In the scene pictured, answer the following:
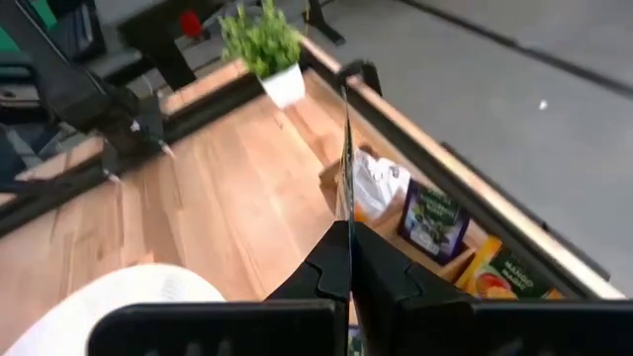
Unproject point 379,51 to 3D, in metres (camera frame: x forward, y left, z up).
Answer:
(2.183, -0.385, 0.863)

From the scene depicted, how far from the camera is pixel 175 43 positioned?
82.2 centimetres

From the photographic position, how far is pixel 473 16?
2137mm

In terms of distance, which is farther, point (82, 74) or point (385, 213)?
point (82, 74)

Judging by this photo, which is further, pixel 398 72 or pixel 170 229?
pixel 398 72

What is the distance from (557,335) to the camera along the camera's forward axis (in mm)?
36

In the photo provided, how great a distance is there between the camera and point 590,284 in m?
0.266

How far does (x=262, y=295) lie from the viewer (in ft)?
1.173

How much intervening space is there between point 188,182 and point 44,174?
0.383m

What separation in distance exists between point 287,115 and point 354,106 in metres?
0.119

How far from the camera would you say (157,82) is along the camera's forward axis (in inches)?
33.57

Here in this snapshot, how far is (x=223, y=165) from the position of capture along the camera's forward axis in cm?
51.9

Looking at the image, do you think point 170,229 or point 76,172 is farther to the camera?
point 76,172

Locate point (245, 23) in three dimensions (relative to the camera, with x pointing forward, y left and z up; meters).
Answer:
(0.460, 0.111, 0.224)

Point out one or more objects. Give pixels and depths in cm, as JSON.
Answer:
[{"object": "white sachet", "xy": [381, 183], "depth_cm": 32.5}]

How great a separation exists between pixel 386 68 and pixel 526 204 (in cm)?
120.4

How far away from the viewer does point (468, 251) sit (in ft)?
0.906

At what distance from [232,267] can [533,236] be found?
12.93 inches
